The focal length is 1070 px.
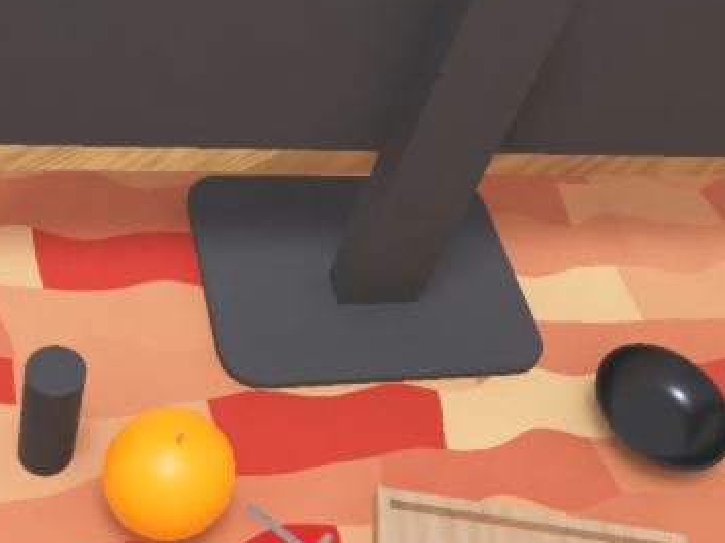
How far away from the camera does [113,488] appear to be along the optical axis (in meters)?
0.53

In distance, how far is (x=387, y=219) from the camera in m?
0.62

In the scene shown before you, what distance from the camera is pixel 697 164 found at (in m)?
0.91

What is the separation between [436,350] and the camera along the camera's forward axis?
2.234ft

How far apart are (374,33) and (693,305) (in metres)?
0.37

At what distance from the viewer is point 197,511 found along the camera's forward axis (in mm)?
524

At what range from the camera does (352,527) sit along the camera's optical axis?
59.5 centimetres

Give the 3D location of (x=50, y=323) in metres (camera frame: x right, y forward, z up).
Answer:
(-0.184, 0.622, -0.031)

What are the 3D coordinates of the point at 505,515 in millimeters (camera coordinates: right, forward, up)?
(81, 614, -139)

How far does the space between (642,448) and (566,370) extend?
69mm

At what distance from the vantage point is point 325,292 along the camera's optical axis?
0.69 m

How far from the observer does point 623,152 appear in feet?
2.21

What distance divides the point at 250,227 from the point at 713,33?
30.3 cm
